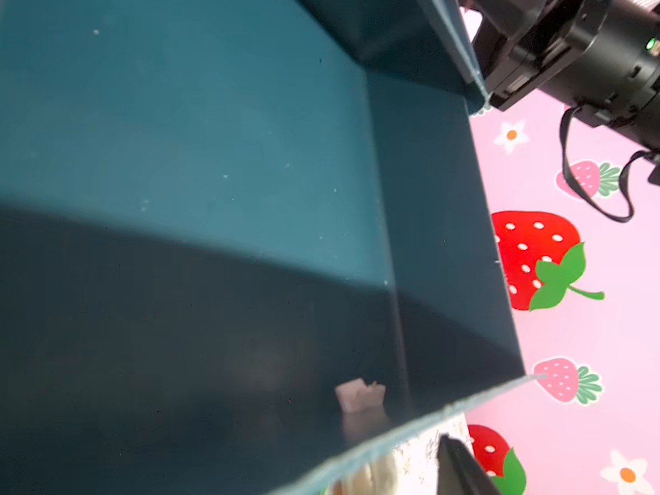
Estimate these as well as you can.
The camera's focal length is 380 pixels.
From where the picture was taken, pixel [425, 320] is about 17.4 centimeters away.
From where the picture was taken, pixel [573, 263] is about 60.8 centimeters away.
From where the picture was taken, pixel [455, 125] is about 17.8 centimeters away.
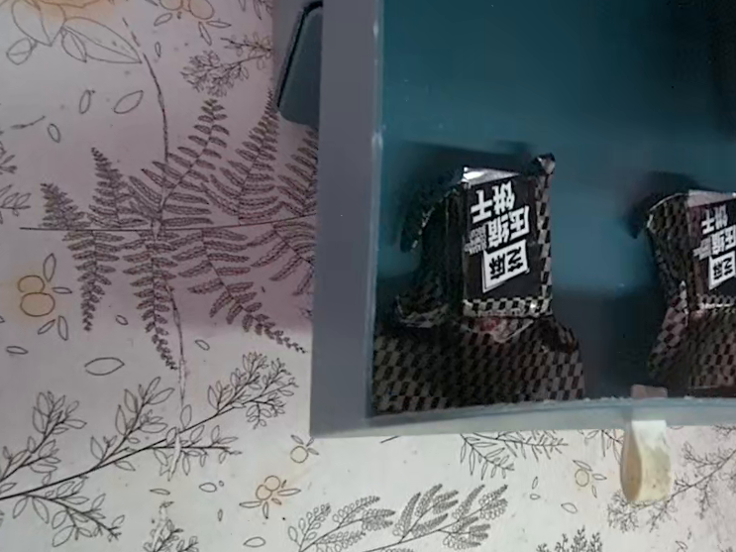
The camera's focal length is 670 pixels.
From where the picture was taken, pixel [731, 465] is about 29.8 centimeters away.
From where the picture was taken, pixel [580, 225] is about 22.3 centimeters away.
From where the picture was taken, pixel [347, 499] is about 25.3 centimeters away.
